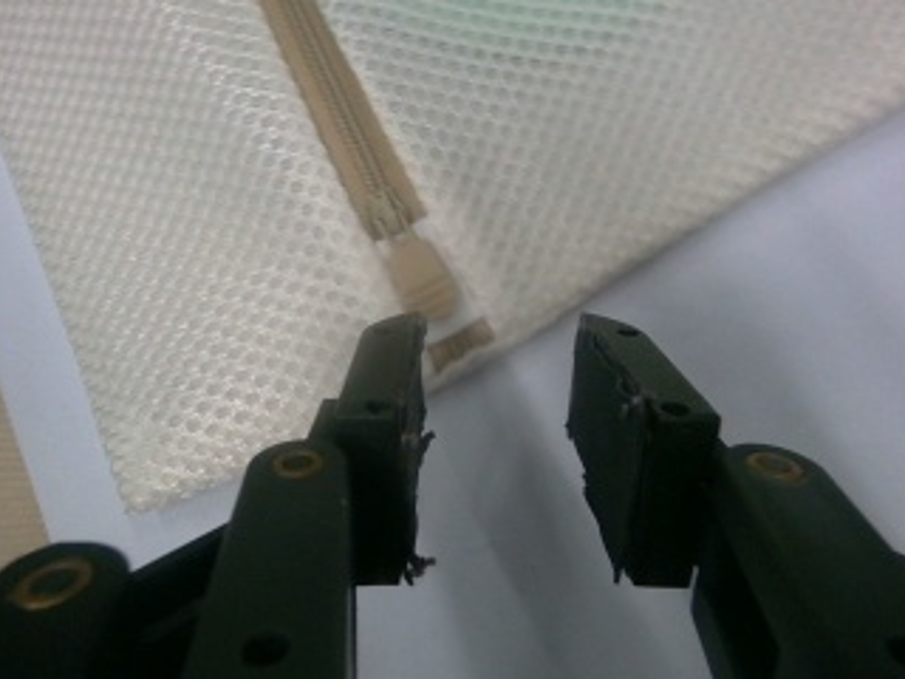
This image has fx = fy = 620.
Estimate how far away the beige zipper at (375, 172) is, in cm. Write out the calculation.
Physical size ≈ 1.3 cm
Endpoints: (346, 188), (396, 162)
Size in the image = √((396 - 346)² + (188 - 162)²) = 56 px
Distance from the camera = focal length · physical size / size in the image = 620 · 1.3 / 56 = 14.4 cm
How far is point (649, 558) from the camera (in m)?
0.08
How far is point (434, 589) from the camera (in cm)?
13.2
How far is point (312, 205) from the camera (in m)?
0.14
